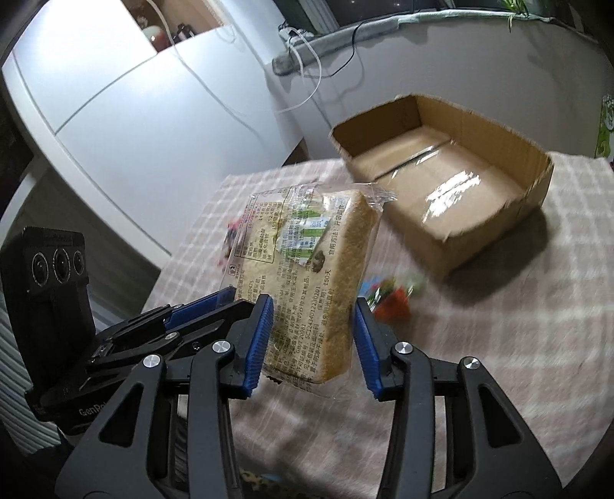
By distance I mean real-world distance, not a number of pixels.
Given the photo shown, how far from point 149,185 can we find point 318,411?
493mm

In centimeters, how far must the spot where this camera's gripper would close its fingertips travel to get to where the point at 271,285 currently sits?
2.5

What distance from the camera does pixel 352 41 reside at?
1.488ft

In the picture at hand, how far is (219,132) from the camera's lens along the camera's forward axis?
53.4 cm

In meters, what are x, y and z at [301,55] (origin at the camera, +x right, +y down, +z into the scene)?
(-0.019, -0.548, 0.535)

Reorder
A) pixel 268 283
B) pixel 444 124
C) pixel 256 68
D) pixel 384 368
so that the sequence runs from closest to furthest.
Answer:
pixel 384 368 < pixel 268 283 < pixel 444 124 < pixel 256 68

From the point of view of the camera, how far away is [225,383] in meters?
0.064

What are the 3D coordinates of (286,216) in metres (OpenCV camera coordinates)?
(-0.013, -0.016, 0.141)

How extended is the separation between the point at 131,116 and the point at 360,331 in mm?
551

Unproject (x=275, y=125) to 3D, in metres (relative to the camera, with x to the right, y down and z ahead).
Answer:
(-0.106, -0.380, 0.697)

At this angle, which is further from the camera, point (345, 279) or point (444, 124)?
point (444, 124)

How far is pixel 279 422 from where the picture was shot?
0.161m

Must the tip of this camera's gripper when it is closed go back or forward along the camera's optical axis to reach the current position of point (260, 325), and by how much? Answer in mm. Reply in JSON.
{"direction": "back", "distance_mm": 31}

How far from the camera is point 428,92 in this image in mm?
490

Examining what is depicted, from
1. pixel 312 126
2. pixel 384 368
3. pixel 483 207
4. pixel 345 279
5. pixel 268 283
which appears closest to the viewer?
pixel 384 368

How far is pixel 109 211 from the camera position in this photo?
33.2cm

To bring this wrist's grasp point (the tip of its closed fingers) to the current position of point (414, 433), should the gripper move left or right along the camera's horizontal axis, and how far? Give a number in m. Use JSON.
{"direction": "right", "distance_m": 0.026}

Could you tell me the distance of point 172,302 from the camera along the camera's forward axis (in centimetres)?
33.8

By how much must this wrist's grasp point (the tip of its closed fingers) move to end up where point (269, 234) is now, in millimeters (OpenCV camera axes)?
(-25, -42, 14)

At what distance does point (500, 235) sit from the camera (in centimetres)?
15.7

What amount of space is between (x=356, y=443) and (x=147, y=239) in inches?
19.31

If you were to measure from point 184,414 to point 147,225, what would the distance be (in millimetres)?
381

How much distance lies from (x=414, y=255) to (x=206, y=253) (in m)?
0.318

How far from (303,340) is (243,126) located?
0.639 meters

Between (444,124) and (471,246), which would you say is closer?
(471,246)

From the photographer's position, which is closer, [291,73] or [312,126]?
[291,73]

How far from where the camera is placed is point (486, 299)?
0.149m
